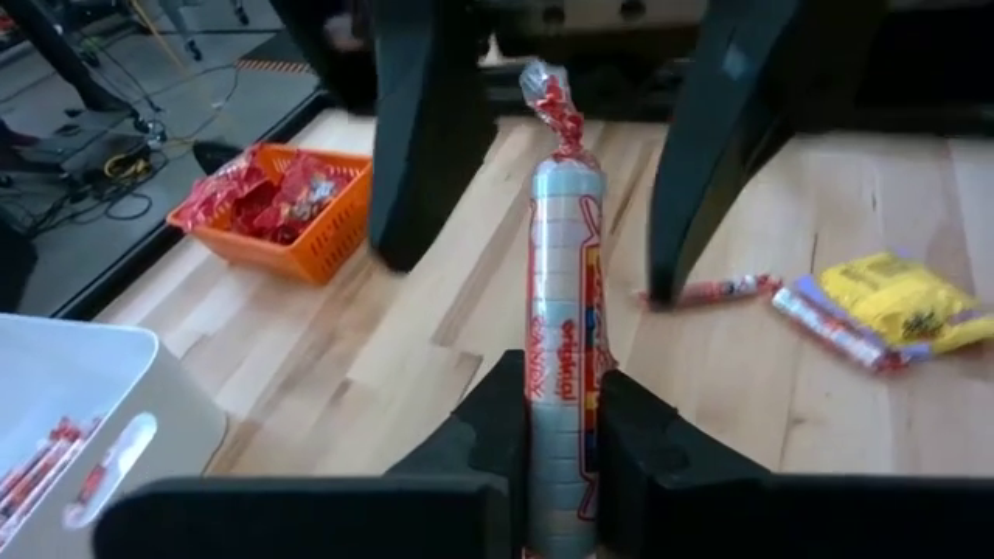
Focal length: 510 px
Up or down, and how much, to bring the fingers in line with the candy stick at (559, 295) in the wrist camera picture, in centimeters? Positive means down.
-2.5
